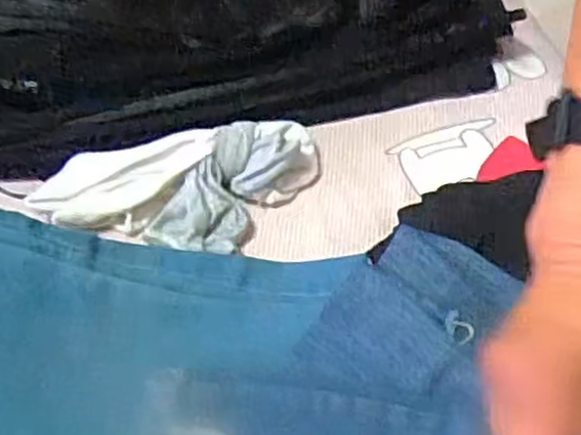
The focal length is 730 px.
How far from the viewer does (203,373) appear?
455mm

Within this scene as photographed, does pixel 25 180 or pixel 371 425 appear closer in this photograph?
pixel 371 425

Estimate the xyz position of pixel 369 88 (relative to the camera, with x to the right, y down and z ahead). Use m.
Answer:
(0.068, -0.105, 0.608)

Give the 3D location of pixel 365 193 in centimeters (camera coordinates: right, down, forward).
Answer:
(6.1, -1.8, 58.0)

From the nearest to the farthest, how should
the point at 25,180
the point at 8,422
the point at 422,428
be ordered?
the point at 422,428 → the point at 8,422 → the point at 25,180

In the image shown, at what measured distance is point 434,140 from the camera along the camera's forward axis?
0.590 metres

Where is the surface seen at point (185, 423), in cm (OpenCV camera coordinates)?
(-6.1, 12.4, 44.1)

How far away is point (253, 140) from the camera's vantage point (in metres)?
0.563

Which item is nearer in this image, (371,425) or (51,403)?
(371,425)

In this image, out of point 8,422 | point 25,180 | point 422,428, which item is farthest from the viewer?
point 25,180

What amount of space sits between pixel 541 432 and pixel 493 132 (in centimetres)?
36.1

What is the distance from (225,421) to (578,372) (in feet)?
0.748

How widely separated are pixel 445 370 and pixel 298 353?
0.296ft

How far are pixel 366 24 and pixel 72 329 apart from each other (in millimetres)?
325

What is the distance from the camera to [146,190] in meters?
0.559

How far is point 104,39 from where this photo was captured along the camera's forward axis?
57.7 cm

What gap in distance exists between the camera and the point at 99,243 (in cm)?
51.9

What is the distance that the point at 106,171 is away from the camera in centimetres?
55.9

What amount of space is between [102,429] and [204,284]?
108 mm

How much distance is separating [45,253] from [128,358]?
0.094 m

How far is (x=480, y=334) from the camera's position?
39.8 centimetres

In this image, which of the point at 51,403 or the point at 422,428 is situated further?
the point at 51,403

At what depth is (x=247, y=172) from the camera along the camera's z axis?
54.8 cm
